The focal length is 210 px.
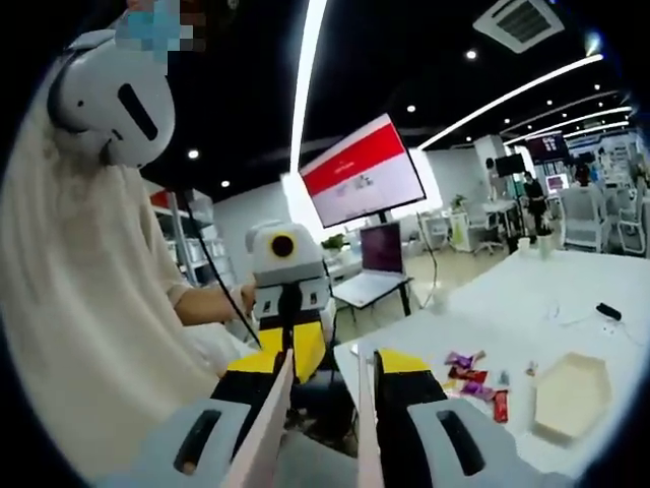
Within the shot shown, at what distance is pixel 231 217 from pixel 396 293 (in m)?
3.79

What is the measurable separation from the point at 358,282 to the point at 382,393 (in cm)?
99.6

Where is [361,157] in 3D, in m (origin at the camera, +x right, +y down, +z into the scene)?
(0.130, -0.382, 0.803)

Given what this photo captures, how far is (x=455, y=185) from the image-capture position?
4.95m

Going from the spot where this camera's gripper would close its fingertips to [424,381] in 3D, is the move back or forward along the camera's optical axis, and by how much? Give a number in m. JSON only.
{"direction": "back", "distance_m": 0.061}

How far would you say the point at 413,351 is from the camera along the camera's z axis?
54.1 centimetres

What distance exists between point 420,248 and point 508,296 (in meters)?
4.34

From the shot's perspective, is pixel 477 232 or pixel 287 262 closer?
pixel 287 262

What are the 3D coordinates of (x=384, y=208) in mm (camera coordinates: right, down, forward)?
(225, -174, 843)

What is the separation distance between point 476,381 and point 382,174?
2.446 ft

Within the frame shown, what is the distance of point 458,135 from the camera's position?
440.4 centimetres

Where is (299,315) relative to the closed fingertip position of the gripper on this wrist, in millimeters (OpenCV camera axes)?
(-35, -5, 37)

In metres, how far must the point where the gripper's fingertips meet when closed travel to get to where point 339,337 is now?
2.35

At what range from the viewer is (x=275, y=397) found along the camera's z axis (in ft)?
0.20

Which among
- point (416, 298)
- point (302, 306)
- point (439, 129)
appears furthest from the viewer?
point (439, 129)

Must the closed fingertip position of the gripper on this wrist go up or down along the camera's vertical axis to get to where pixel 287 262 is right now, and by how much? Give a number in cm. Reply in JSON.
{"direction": "up", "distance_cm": 4.4}

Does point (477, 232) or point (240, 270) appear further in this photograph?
point (240, 270)

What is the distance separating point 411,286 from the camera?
10.001 feet

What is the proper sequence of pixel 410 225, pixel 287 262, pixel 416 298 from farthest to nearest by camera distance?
pixel 410 225 > pixel 416 298 > pixel 287 262

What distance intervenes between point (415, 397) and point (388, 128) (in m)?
0.80

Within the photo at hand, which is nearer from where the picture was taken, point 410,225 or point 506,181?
point 506,181

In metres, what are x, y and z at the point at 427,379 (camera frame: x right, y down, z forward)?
(0.039, 0.051, 0.068)

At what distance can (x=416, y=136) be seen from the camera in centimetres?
454.2

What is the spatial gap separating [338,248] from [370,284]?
189.0cm

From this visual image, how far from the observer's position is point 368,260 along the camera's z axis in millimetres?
1110

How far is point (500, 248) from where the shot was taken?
9.648 ft

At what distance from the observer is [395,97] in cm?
259.7
